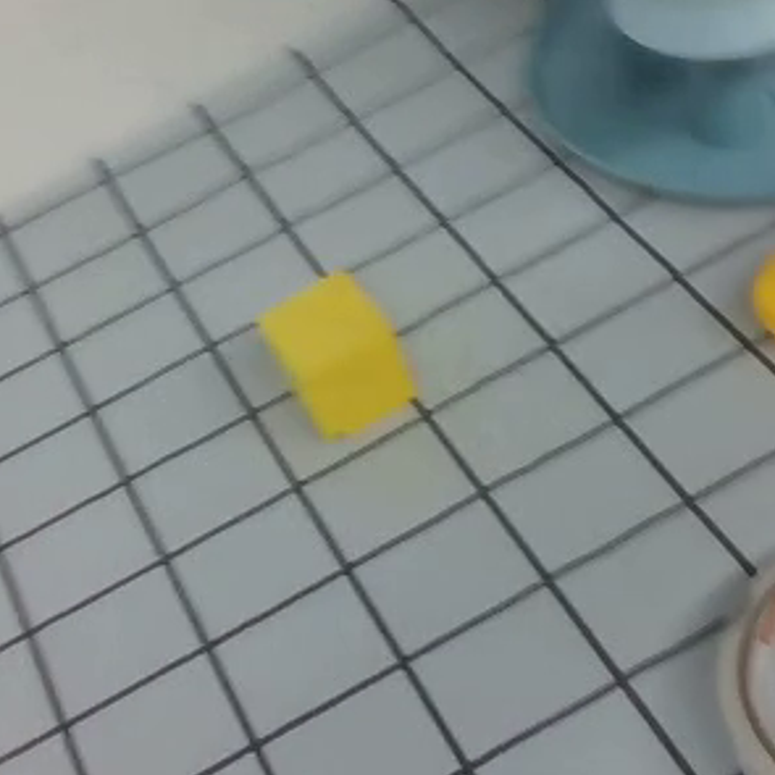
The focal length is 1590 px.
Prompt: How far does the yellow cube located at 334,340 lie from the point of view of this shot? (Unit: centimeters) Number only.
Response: 51.2

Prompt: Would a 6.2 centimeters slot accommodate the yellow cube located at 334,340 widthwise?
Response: yes

